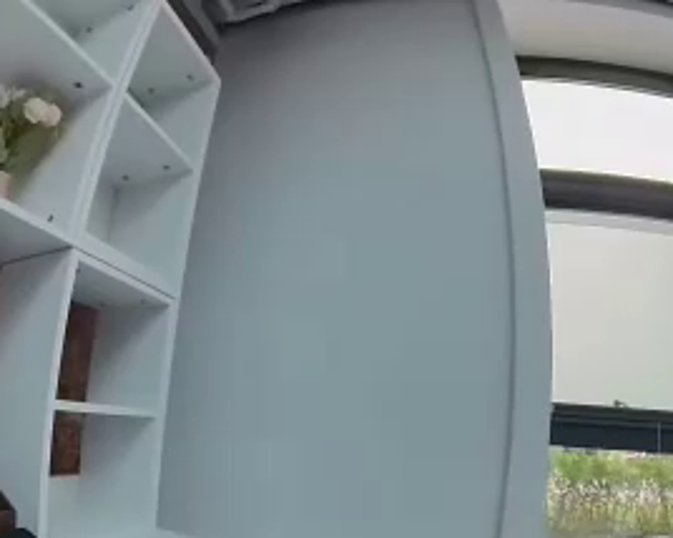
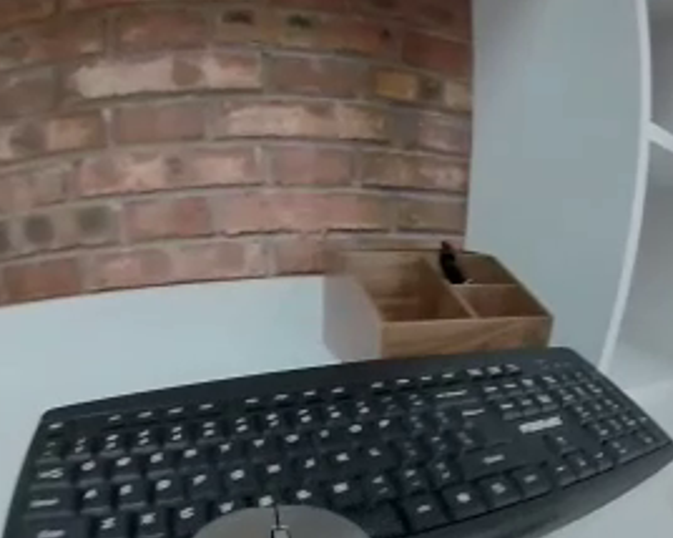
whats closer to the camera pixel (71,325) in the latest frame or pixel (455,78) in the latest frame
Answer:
Pixel (71,325) in the latest frame.
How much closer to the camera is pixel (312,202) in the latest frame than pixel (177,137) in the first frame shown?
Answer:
45.3 cm.
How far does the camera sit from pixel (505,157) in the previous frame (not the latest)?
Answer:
114.1 cm.
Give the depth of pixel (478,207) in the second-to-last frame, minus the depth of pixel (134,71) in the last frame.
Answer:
66.7 cm.
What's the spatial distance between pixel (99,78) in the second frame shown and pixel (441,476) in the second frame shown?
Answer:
53.6 cm.
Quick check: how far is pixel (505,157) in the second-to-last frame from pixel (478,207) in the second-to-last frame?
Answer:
19.8 cm.
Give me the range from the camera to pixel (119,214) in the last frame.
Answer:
44.2 cm.
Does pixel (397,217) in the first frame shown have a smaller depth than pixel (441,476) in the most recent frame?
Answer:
No.
